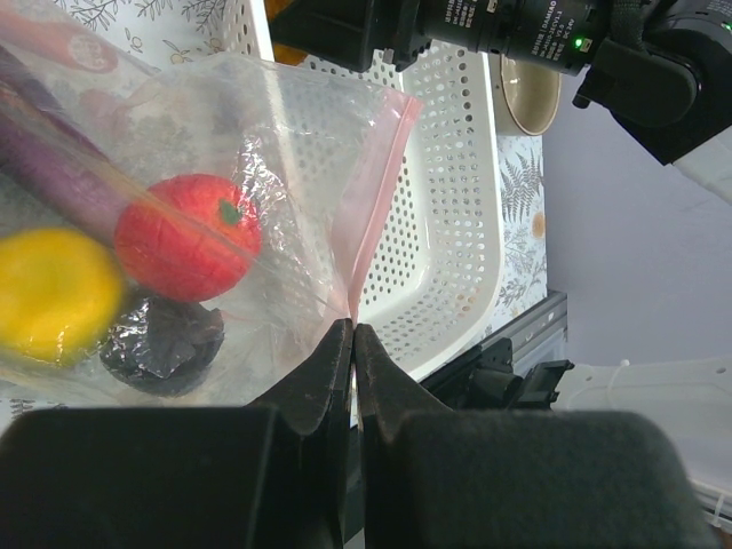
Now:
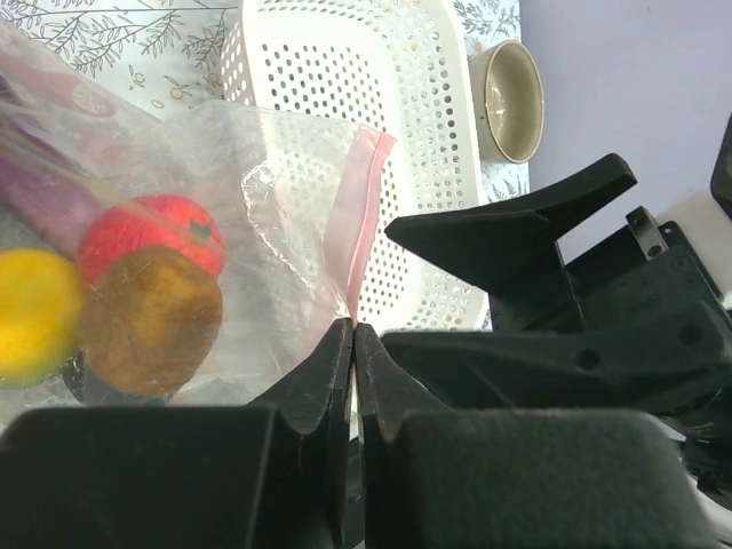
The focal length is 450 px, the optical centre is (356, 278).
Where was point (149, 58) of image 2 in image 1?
[146, 21]
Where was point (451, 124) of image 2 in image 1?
[465, 93]
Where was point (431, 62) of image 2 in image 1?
hidden
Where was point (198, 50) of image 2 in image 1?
[198, 13]
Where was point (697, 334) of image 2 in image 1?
moved
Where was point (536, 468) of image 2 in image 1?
on the gripper
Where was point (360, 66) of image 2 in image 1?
hidden
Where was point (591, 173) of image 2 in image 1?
moved
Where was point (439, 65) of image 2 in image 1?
hidden
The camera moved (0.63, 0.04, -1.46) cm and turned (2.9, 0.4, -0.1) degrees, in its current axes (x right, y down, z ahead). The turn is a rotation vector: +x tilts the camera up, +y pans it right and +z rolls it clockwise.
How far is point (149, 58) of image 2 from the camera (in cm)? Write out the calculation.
Same point in image 1: (146, 21)
Lens distortion: small
Corrected for the turn = (146, 21) rotated by (-2.9, -0.4, 0.1) degrees = (148, 49)
Shift in y = 49 - 58 = -9 px, too small to triangulate
Depth ~ 31.3 cm
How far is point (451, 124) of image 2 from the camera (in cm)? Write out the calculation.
Same point in image 1: (465, 93)
Lens distortion: small
Corrected for the turn = (465, 93) rotated by (-2.9, -0.4, 0.1) degrees = (460, 120)
Shift in x = 460 - 451 = 9 px, too small to triangulate
Depth ~ 45.2 cm
